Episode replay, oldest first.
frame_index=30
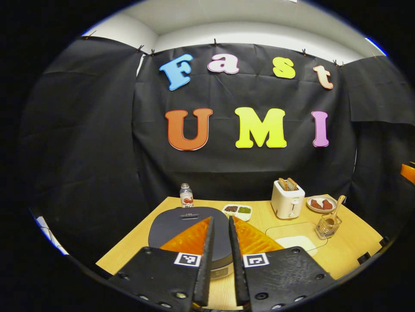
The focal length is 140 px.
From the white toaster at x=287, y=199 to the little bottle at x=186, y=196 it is 45 cm.
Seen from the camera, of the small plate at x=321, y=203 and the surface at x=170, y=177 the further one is the surface at x=170, y=177.
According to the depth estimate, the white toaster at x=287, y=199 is 47 cm from the camera.
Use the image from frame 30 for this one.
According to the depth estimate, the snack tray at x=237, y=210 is 62 cm from the camera.
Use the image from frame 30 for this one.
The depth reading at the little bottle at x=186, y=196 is 62 cm.
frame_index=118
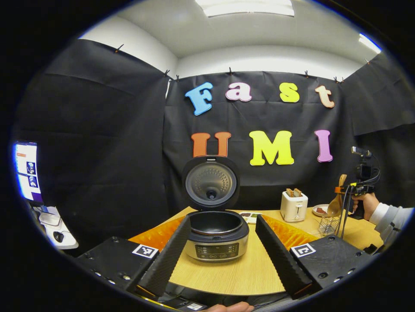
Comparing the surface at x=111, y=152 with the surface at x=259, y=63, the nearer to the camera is the surface at x=111, y=152.
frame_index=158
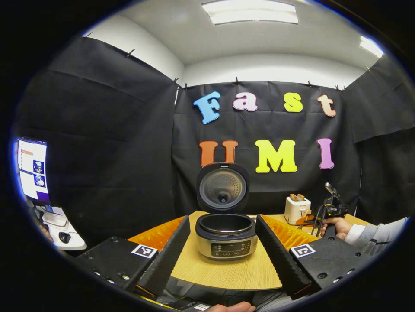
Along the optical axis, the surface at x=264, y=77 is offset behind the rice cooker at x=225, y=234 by 85 cm.
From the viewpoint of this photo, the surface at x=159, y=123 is 107 cm away.
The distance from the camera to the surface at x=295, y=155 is 89 cm.
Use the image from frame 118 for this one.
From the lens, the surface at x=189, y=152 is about 108 cm away.
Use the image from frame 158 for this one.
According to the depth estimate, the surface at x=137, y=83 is 84 cm from the camera.
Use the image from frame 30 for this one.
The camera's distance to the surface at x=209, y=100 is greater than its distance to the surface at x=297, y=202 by 35 cm.
